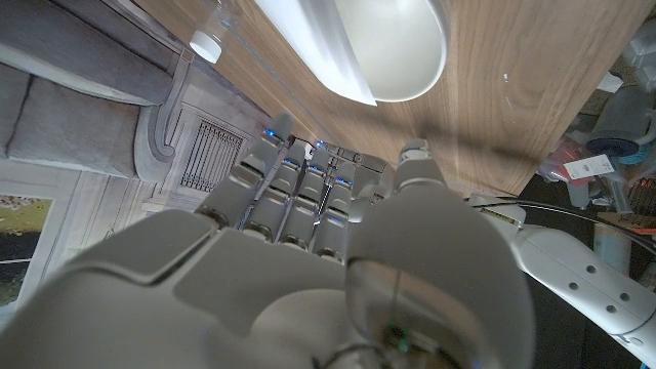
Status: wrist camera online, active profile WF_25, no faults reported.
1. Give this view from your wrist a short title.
Robot Hand at a Wooden Table
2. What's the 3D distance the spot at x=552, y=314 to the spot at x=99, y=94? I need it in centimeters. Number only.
239.1
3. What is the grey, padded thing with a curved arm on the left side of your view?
It looks like a sofa with grey cushions.
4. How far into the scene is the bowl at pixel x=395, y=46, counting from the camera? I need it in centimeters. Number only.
20.8
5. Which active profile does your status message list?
WF_25
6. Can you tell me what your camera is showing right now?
My grey robotic hand is reaching toward a wood-grain table with a white, bowl-like container on it, with a grey cushioned sofa on the left and clutter on the right.
